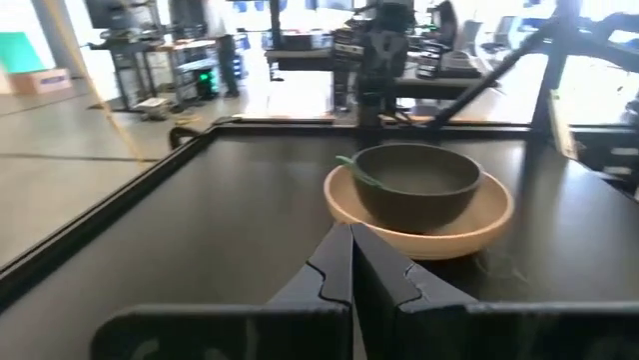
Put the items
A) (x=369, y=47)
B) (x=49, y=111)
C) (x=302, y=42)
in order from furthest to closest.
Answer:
1. (x=49, y=111)
2. (x=302, y=42)
3. (x=369, y=47)

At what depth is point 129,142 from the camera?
3.605 meters

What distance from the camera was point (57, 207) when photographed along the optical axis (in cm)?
240.2

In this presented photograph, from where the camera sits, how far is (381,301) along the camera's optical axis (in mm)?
70

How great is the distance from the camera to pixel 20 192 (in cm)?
263.9

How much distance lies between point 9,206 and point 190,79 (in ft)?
10.299

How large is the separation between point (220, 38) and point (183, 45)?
0.551 meters

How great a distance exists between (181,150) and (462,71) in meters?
0.871

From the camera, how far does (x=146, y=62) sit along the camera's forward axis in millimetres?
4783

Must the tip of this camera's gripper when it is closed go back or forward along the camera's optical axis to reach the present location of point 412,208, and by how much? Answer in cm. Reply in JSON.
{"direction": "forward", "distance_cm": 22.3}

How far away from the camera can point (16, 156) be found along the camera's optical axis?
3386mm

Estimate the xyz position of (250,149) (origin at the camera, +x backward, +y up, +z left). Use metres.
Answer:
(-0.695, 0.072, 0.154)

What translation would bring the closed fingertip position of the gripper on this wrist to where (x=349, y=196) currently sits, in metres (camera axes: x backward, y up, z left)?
(-0.331, 0.001, -0.028)

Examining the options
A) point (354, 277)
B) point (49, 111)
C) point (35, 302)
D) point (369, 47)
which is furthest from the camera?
point (49, 111)

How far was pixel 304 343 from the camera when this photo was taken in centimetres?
3.6

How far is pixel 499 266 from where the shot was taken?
0.341 meters

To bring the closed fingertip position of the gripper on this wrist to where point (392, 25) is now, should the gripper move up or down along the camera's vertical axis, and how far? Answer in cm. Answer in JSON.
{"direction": "up", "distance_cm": 27.6}

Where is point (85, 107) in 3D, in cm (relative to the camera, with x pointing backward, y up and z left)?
(-515.8, 121.8, 381.8)

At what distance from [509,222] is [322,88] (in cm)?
94.0

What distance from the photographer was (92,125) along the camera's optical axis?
437.8 cm

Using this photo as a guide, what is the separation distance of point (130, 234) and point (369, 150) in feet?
1.107

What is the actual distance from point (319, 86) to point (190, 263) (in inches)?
38.32

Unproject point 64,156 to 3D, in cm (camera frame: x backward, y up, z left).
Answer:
(-333.9, 27.8, 269.2)

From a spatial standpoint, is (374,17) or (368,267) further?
(374,17)

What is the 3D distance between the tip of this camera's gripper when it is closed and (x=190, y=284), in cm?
28.6

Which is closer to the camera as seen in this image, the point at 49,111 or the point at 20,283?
the point at 20,283

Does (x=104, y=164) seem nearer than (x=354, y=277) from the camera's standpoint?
No
